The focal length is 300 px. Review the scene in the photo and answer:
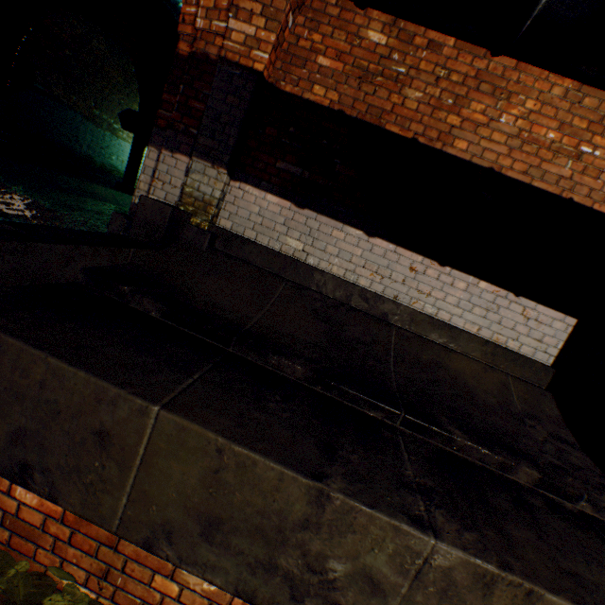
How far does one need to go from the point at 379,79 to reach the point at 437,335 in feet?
8.91

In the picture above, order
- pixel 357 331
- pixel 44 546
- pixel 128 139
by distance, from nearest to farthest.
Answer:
pixel 44 546 → pixel 357 331 → pixel 128 139

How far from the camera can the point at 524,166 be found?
3027mm

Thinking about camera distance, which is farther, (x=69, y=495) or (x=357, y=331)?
(x=357, y=331)

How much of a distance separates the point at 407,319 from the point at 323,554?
2421 millimetres

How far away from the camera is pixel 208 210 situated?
131 inches

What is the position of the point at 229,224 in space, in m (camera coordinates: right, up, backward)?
(-0.85, 0.90, -3.50)

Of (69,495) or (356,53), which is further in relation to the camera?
(356,53)

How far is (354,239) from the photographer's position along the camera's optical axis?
3.34m

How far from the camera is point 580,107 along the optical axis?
2.90 meters

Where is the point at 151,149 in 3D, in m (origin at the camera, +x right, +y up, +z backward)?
(-1.77, 1.80, -3.56)

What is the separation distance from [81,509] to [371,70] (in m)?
4.13

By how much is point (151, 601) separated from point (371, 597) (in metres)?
1.11

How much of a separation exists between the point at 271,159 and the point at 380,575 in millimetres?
3484

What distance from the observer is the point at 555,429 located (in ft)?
8.87

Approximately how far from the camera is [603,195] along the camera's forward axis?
297cm

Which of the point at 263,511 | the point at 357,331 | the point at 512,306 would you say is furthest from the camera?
the point at 512,306

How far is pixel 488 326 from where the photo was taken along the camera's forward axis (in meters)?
3.27

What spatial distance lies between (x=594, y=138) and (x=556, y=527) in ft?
11.2

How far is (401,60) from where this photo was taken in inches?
120

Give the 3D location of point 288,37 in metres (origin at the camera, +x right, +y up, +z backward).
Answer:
(-0.14, 2.76, -3.15)

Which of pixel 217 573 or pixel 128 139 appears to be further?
pixel 128 139

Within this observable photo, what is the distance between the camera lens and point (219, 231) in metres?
3.42
